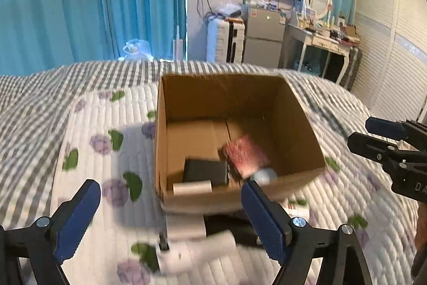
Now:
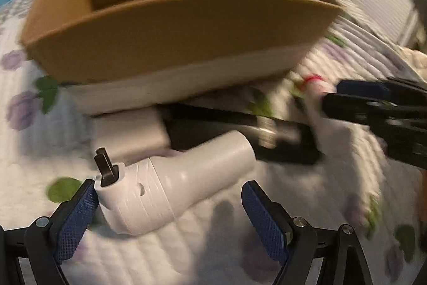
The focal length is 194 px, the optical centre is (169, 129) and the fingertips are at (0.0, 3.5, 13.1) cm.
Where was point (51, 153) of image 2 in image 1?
[136, 226]
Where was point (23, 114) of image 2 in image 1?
[116, 196]
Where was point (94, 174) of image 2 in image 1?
[157, 243]
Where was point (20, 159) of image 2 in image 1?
[115, 226]
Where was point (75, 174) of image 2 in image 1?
[149, 241]
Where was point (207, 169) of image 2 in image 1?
[212, 250]
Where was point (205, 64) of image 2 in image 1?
[238, 203]
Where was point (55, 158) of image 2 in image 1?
[138, 230]
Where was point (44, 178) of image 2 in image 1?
[130, 240]
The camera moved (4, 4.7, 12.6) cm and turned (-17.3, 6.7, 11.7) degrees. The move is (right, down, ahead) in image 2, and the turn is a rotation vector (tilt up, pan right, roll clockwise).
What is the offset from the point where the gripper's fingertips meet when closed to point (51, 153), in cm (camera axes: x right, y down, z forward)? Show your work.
Same point in image 1: (136, 226)
Lens distortion: too large to triangulate
Estimated depth: about 13.2 cm
Right of the camera: about -9.4 cm
Down from the camera: about 1.9 cm
From the fingertips = (right, down, depth) - fingertips = (-9.4, 1.9, 13.2) - (0.0, 3.5, 13.1) = (-9.4, -1.6, 0.1) cm
Would the fingertips close on that exact spot? no
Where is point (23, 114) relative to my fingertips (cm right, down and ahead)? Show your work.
Same point in image 1: (116, 196)
Lens distortion: too large to triangulate
Estimated depth: about 14.0 cm
Right of the camera: about -13.3 cm
Down from the camera: about -1.4 cm
From the fingertips = (right, down, depth) - fingertips = (-13.3, -1.4, 14.0) - (0.0, 3.5, 13.1) = (-13.3, -4.9, 0.9) cm
Would the fingertips close on that exact spot? no
